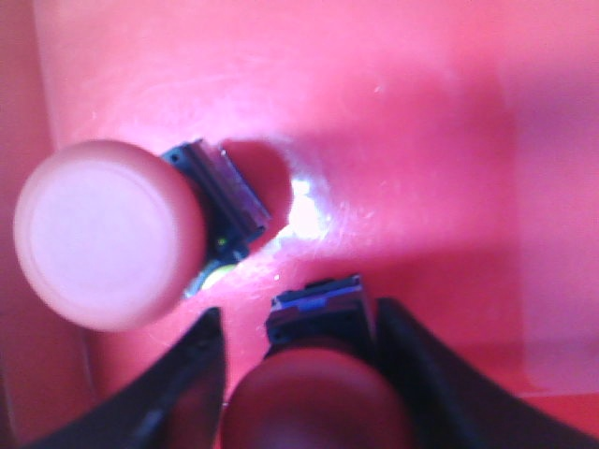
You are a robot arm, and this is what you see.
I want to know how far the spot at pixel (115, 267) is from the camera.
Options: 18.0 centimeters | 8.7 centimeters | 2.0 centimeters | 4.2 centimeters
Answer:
8.7 centimeters
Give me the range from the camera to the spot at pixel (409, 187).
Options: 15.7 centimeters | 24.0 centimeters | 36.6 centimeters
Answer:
15.7 centimeters
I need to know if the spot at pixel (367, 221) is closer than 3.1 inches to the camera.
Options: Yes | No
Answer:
No
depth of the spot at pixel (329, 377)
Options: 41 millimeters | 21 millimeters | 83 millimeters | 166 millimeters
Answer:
83 millimeters
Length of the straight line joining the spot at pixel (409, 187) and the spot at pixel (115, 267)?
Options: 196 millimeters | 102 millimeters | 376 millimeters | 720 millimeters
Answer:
102 millimeters
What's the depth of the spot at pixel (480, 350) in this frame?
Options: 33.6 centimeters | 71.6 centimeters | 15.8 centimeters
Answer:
15.8 centimeters
